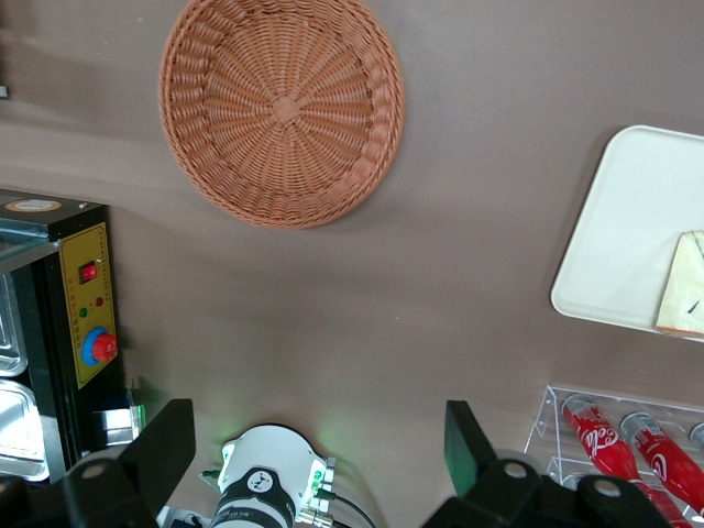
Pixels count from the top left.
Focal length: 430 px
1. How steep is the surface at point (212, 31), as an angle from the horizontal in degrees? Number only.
59
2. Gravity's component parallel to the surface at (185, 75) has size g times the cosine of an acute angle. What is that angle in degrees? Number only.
28
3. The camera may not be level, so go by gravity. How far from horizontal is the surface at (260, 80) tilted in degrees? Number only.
4
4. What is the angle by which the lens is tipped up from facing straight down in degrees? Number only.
21
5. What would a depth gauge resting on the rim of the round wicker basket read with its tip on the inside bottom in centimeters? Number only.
4.4
